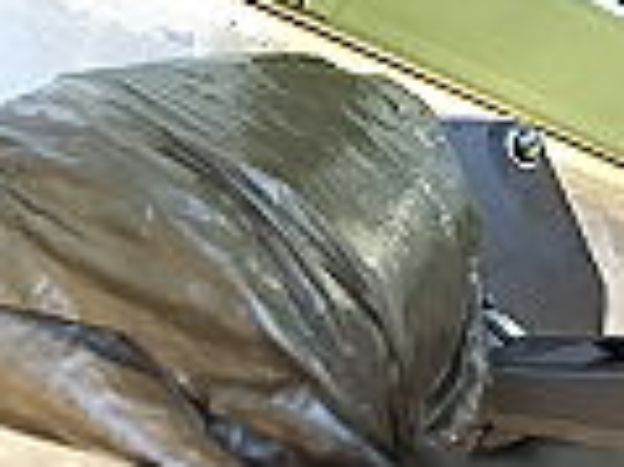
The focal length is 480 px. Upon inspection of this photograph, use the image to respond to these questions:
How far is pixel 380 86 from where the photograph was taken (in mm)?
260

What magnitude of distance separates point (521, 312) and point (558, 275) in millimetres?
83

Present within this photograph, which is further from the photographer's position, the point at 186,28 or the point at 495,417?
the point at 186,28

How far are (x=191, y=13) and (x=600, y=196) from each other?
101.4cm

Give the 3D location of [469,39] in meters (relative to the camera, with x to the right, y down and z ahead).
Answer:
(0.287, -0.358, 0.905)

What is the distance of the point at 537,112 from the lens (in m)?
1.091

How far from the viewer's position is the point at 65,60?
29.33 inches

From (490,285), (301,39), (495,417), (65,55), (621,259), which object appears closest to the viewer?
(495,417)

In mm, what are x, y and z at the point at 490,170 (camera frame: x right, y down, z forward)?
(226, -81, 631)

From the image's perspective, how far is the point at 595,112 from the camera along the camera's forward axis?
1067mm

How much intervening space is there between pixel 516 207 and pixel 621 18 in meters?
0.473

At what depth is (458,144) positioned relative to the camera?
0.626 m

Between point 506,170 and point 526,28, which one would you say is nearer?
point 506,170

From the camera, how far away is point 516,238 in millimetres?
616

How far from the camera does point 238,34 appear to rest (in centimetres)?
86.5

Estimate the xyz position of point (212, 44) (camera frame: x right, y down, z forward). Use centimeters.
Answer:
(-17.9, -33.9, 84.4)

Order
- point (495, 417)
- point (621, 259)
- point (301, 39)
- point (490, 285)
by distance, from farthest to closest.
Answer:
1. point (621, 259)
2. point (301, 39)
3. point (490, 285)
4. point (495, 417)

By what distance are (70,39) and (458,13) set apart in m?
0.660

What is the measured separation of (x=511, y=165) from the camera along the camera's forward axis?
645 mm

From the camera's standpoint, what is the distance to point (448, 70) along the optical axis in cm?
99.6

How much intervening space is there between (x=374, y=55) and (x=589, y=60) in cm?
39.2

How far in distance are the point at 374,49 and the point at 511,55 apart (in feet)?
0.829
